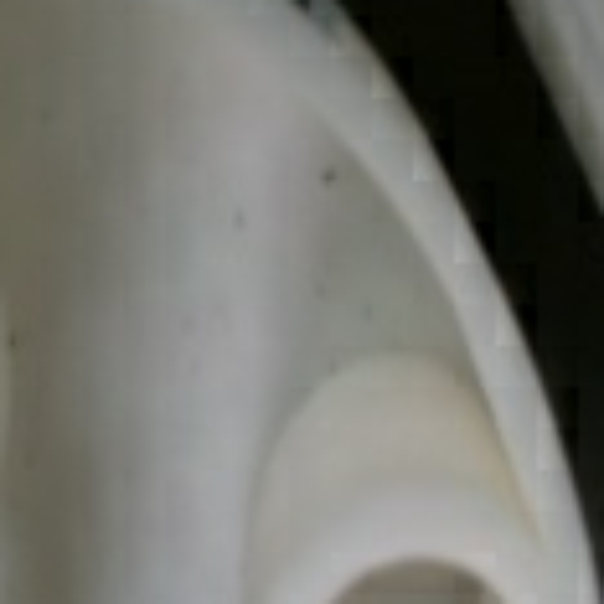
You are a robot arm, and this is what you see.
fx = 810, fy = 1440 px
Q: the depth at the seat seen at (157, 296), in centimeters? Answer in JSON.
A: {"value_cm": 8.2}
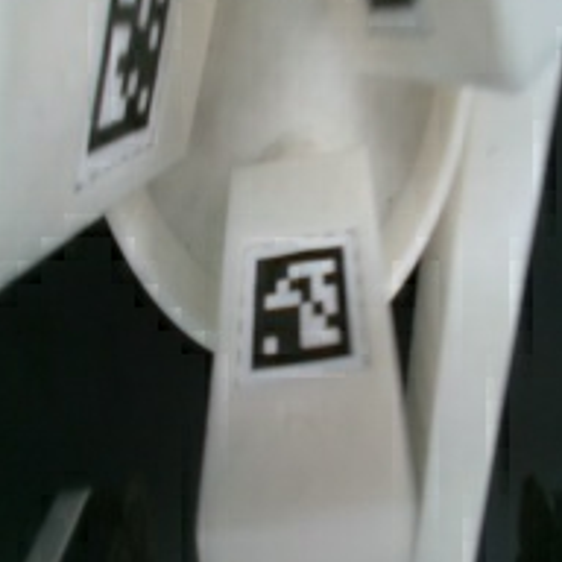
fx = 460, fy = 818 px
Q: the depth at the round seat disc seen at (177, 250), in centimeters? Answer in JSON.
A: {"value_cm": 14.0}
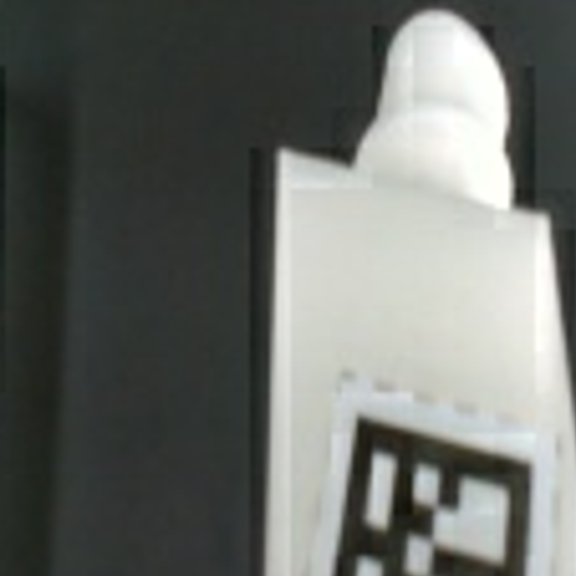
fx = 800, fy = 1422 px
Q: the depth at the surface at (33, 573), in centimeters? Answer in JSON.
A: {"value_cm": 28.6}
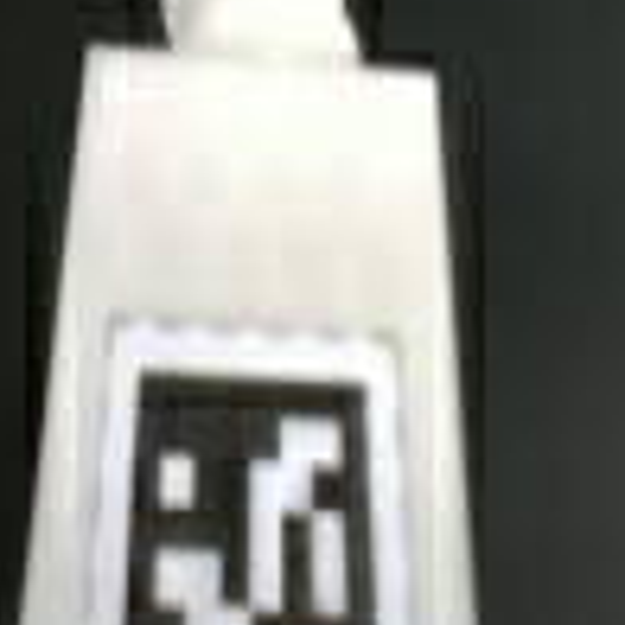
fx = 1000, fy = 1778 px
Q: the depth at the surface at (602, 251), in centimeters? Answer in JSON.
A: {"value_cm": 14.0}
